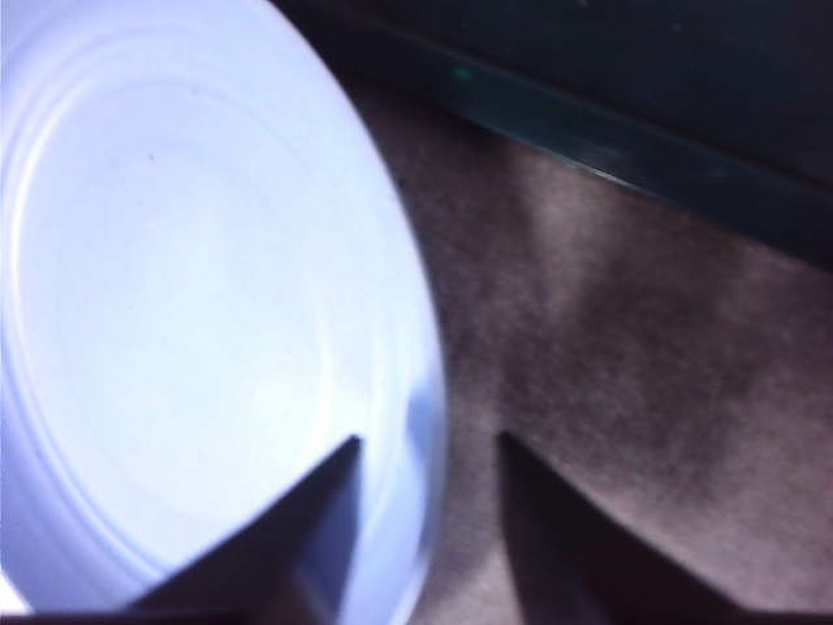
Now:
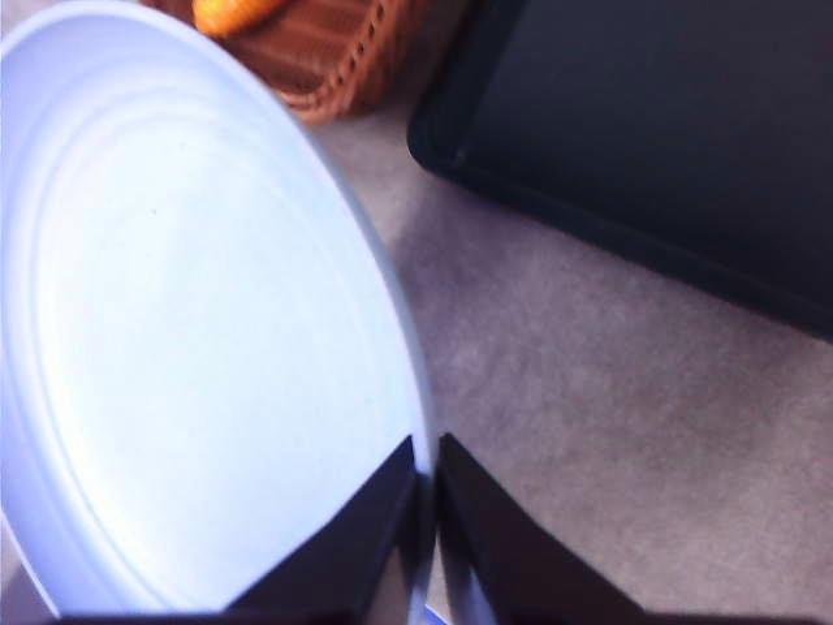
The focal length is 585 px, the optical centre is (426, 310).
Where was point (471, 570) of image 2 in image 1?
on the gripper
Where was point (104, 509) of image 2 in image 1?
out of view
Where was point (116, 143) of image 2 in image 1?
out of view
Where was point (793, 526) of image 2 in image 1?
out of view
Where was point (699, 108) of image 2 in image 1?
out of view
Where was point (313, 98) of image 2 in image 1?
out of view
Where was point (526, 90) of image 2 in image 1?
out of view
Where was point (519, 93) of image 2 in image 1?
out of view
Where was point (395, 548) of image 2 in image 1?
on the gripper
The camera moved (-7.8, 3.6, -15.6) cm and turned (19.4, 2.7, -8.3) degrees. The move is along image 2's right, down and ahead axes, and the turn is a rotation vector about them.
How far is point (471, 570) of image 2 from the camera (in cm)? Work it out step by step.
Match in image 1: it moves with the camera, so can't triangulate
Depth by eye ≈ 8.0 cm
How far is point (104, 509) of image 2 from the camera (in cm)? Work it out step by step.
Match in image 1: out of view, so can't triangulate
Depth by eye ≈ 19.6 cm
